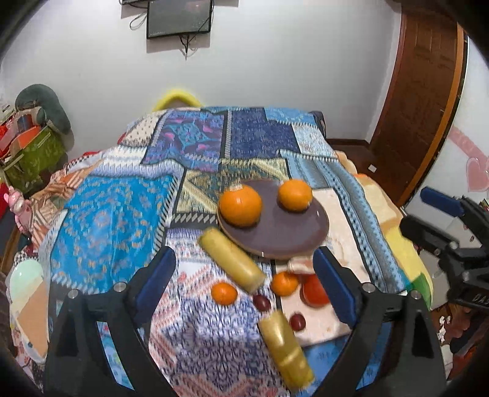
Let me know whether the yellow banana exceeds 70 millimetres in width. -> Nope.
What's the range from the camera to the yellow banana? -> ~233 millimetres.
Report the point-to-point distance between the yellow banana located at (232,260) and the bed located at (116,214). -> ~206 millimetres.
